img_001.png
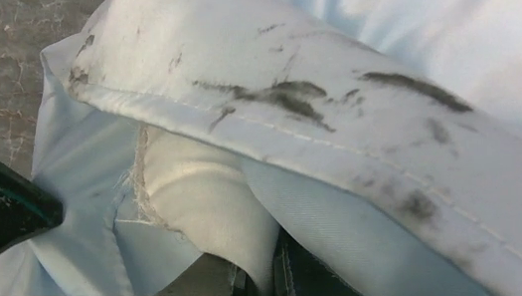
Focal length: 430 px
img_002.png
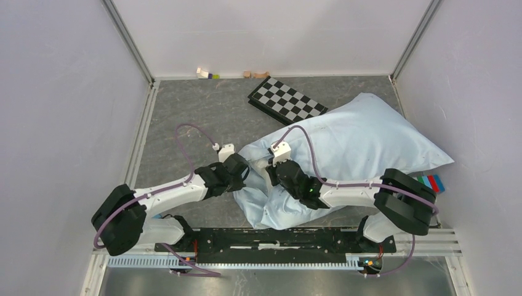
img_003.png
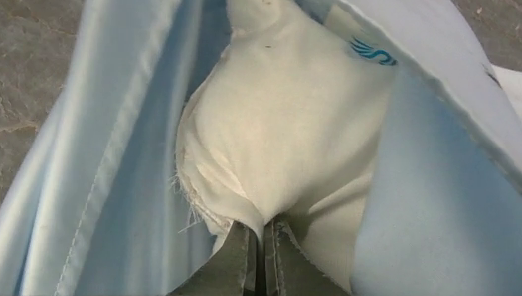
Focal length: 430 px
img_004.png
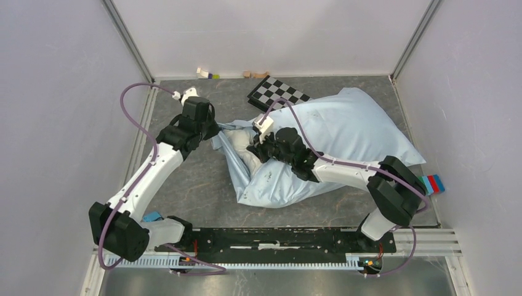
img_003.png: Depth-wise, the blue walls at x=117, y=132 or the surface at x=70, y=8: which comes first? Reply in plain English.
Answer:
The blue walls at x=117, y=132 is closer to the camera.
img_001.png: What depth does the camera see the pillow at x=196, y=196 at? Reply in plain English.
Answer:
Approximately 0.110m.
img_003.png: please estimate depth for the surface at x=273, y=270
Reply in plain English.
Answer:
Close to 0.093m.
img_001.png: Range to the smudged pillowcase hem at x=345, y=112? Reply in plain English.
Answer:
Maybe 0.097m.
